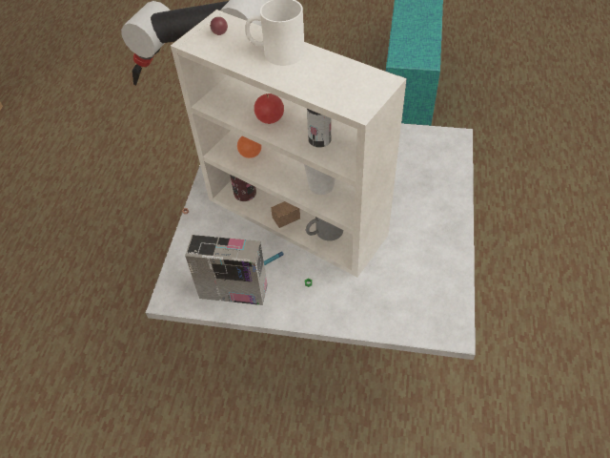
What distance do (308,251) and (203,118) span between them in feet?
1.456

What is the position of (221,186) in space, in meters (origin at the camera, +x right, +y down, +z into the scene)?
(-0.242, -0.123, 1.746)

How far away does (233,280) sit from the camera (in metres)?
1.452

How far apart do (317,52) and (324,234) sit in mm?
498

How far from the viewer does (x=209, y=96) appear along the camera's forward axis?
1490mm

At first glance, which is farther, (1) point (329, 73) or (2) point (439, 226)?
(2) point (439, 226)

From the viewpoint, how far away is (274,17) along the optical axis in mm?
1279

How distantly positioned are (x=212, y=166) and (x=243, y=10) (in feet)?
1.369

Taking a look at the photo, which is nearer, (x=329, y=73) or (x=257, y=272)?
(x=329, y=73)

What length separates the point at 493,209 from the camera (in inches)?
101.40

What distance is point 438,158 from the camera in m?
1.821

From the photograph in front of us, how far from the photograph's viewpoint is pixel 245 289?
1479mm

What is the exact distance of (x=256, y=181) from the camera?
1.538 m

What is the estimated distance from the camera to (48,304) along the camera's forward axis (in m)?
2.367

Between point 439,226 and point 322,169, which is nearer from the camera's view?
point 322,169

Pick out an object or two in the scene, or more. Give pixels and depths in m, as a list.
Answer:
- ball (218, 26): 1.328 m
- box (227, 269): 1.419 m
- mug (280, 34): 1.221 m

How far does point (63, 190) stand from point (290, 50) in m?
1.848

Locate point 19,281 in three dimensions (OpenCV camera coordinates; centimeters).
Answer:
(-116.3, 21.2, 244.3)
